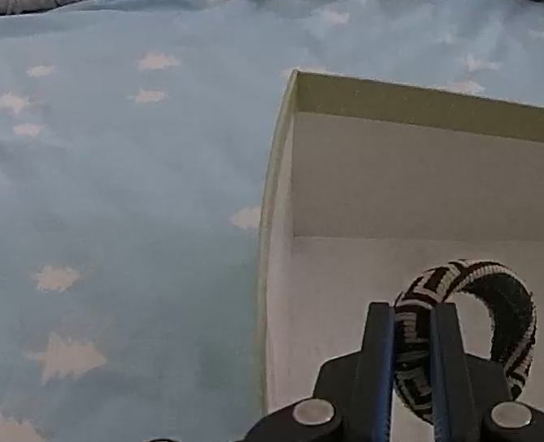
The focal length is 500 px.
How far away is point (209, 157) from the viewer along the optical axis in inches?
13.00

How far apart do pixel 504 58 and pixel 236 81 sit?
0.855ft

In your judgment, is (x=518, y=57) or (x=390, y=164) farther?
(x=518, y=57)

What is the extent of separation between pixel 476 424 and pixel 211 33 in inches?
17.23

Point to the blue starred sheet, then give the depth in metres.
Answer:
(11,224), 0.291 metres

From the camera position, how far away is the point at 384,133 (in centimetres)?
21.4

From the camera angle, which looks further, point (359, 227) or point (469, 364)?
point (359, 227)

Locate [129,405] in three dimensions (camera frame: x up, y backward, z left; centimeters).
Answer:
(-8.5, -21.7, 7.1)

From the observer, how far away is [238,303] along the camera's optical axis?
0.254 metres

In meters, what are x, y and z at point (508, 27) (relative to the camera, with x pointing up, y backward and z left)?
(0.216, -0.473, -0.252)

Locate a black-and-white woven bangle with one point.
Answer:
[481, 321]

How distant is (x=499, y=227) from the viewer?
26.1 centimetres

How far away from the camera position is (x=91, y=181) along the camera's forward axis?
31.5 cm

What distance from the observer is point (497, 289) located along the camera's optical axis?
12.5 cm

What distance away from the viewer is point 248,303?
255 millimetres

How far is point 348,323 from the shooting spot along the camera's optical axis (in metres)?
0.245

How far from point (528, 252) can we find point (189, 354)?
0.199m

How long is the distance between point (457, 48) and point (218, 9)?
0.246 m

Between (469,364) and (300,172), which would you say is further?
(300,172)
